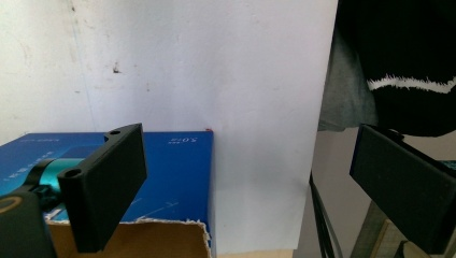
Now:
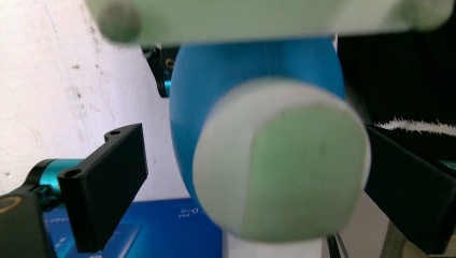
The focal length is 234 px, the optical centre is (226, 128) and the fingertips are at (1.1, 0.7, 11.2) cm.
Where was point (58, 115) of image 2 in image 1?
[50, 30]
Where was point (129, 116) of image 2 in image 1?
[125, 38]
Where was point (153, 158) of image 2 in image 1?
[146, 87]
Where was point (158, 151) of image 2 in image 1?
[152, 79]
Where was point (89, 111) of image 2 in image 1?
[83, 28]
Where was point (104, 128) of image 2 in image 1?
[98, 50]
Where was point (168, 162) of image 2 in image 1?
[162, 92]
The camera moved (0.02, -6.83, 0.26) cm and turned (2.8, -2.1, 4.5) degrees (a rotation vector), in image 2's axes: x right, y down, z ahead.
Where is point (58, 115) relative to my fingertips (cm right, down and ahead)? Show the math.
Match in image 1: (50, 30)
Lens distortion: small
With the camera's turn undone = (50, 30) rotated by (-2.8, 2.1, -4.5) degrees = (60, 59)
Disparity in y = 59 − 115 = -56 px
Pixels from centre = 59 − 128 = -69 px
Depth = (focal length × move down − pixels from centre × move ahead) / disparity = (234 × (-6.83) − (-69) × 0.26) / (-56) = (-1598.22 − (-17.94)) / (-56) = -1580.28 / (-56) = 28.2 cm
Right of the camera ≈ -20.6 cm
Down from the camera ≈ -1.6 cm
From the fingertips = (right, down, depth) − fingertips = (-20.6, -1.6, 28.2) − (1.1, 0.7, 11.2) = (-21.7, -2.3, 17.0) cm
If I closed now, would that point be between the fingertips? no
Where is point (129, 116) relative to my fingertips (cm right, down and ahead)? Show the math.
Match in image 1: (125, 38)
Lens distortion: small
With the camera's turn undone = (125, 38) rotated by (-2.8, 2.1, -4.5) degrees = (131, 60)
Disparity in y = 60 − 116 = -56 px
Pixels from centre = 60 − 128 = -68 px
Depth = (focal length × move down − pixels from centre × move ahead) / disparity = (234 × (-6.83) − (-68) × 0.26) / (-56) = (-1598.22 − (-17.68)) / (-56) = -1580.54 / (-56) = 28.2 cm
Right of the camera = (x − centre x) × depth / focal length = (129 − 226) × 28.2 / 234 = -11.7 cm
Down from the camera = (y − centre y) × depth / focal length = (116 − 128) × 28.2 / 234 = -1.4 cm
From the fingertips = (right, down, depth) − fingertips = (-11.7, -1.4, 28.2) − (1.1, 0.7, 11.2) = (-12.8, -2.1, 17.0) cm
If I closed now, would that point be between the fingertips? no
